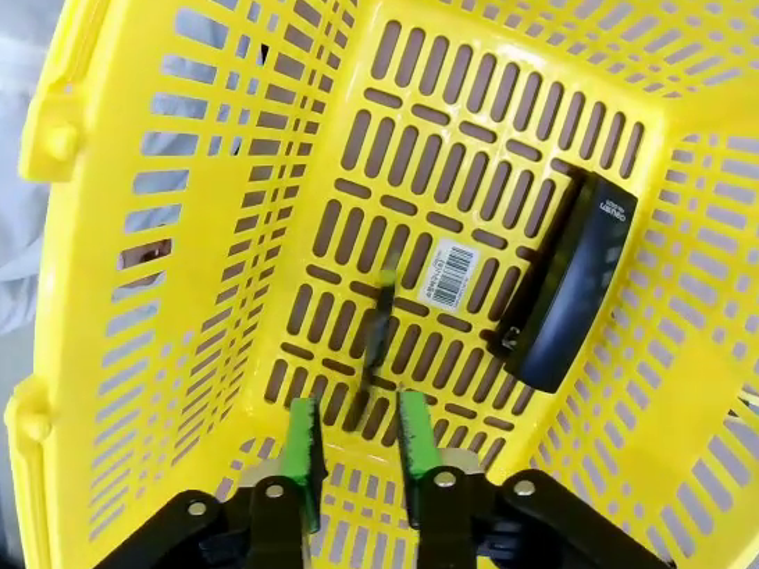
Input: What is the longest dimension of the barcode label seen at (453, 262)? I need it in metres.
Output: It's 0.038 m long.
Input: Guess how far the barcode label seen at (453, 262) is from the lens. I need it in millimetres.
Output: It's 280 mm away.
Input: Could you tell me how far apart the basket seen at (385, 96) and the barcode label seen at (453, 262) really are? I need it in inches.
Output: I'd say 4.0 in.
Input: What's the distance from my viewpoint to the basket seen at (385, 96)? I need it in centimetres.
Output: Estimated at 26.4 cm.
